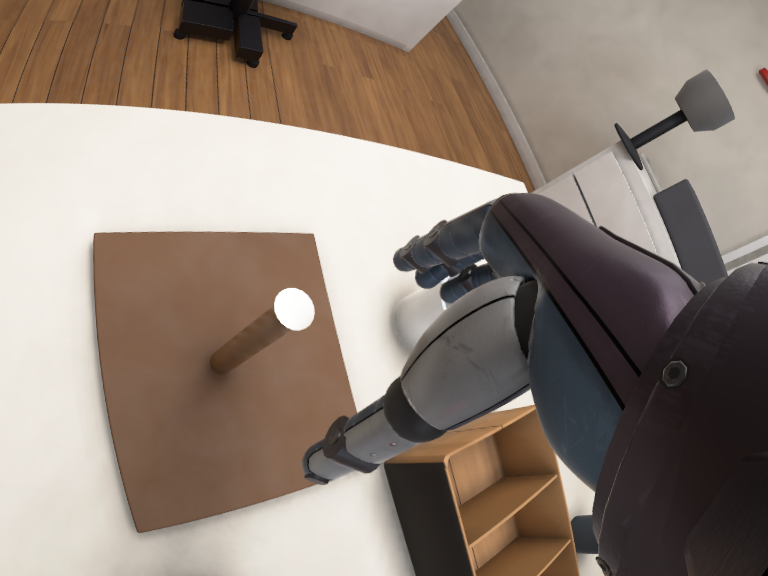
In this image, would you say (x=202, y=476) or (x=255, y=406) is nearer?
(x=202, y=476)

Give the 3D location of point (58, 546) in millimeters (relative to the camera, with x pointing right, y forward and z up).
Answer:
(-239, 180, -190)

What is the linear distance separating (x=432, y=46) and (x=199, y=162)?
2893mm

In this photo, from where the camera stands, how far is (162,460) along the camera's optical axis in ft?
0.813

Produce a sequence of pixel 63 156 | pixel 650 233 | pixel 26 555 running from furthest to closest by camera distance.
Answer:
pixel 650 233 → pixel 63 156 → pixel 26 555

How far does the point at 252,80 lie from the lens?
144.6 cm

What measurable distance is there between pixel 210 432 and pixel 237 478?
1.68 inches

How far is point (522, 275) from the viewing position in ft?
0.272

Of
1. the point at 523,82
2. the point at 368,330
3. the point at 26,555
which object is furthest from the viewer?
the point at 523,82

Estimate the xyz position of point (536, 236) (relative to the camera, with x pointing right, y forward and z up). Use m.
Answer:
(0.034, 0.084, 0.011)

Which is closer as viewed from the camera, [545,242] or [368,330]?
[545,242]

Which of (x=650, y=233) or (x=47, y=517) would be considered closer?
(x=47, y=517)

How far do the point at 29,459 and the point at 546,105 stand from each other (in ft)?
10.478

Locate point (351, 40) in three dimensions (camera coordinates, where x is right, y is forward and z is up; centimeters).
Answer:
(-18.8, 200.1, 142.9)

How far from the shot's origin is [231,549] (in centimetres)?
26.2

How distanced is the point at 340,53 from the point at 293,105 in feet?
2.026

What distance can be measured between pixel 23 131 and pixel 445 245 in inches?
16.01

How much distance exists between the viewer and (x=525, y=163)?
2.761 metres

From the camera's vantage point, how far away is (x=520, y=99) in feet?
9.076

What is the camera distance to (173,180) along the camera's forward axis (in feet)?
1.129

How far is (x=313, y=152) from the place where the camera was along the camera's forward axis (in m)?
0.469

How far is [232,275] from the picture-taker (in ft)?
1.108

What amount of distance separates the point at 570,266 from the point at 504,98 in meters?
3.302
